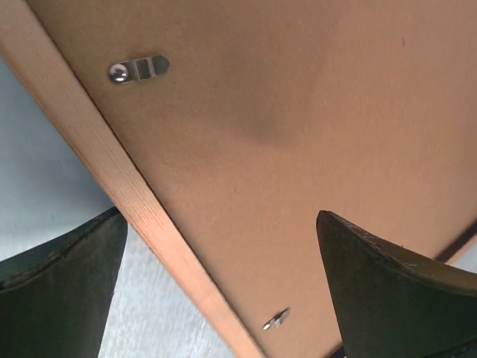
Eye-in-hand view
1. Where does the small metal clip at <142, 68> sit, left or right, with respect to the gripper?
left
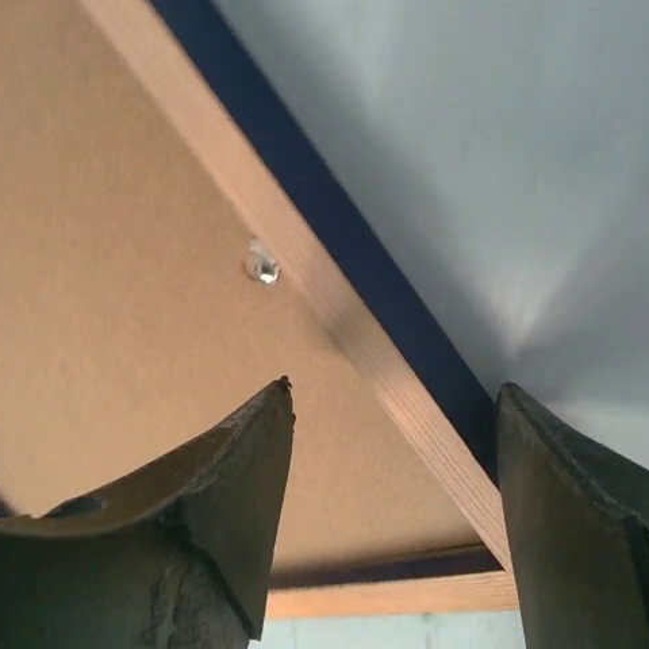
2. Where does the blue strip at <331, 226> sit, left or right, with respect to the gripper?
left
